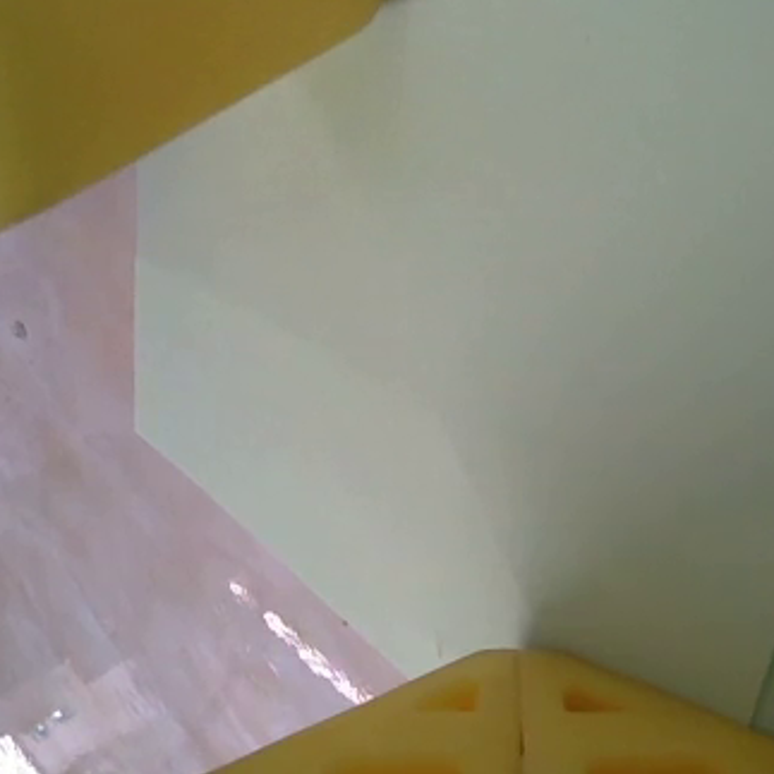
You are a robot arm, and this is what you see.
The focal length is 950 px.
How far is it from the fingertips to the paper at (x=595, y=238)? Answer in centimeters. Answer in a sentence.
The distance from the fingertips to the paper at (x=595, y=238) is 4.8cm.
